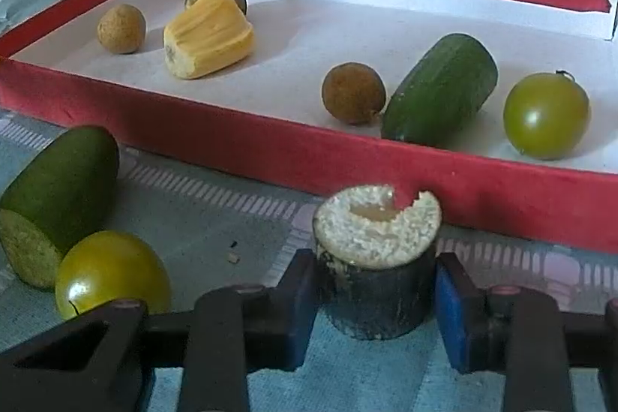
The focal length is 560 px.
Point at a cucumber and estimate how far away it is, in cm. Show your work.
Position in the image: (439, 96)
Edge pixels: (410, 72), (469, 121)
Apparent span = sqrt((469 - 410)^2 + (121 - 72)^2) = 77 px
True span: about 3.1 cm
Depth = focal length * true span / apparent span = 560 * 3.1 / 77 = 22.5 cm
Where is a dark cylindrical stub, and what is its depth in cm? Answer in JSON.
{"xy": [377, 251], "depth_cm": 12.9}
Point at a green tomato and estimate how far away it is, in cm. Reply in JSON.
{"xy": [548, 109], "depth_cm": 20.8}
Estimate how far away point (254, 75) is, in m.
0.279
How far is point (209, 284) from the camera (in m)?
0.172
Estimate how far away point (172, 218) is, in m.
0.195
